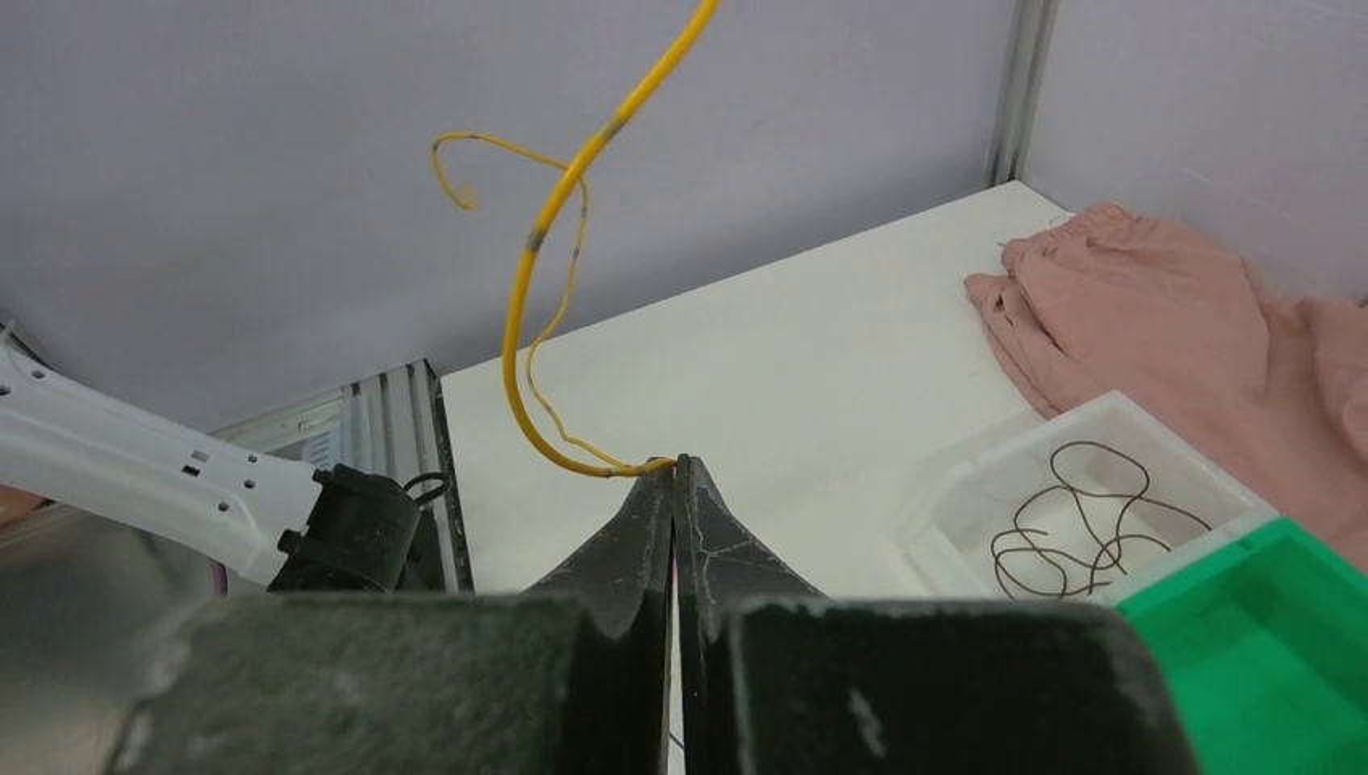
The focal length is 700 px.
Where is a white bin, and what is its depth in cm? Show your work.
Location: (967, 565)
Opposite edges: (920, 574), (1208, 460)
Size in pixels = √((1208 − 920)² + (574 − 460)²) = 310 px
True size ≈ 19.2 cm
Distance = focal length × true size / size in pixels = 700 × 19.2 / 310 = 43.4 cm
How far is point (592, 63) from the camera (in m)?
0.621
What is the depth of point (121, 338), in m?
0.633
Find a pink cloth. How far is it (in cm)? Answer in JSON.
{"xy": [1128, 310], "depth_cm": 59.1}
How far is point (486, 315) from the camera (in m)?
0.749
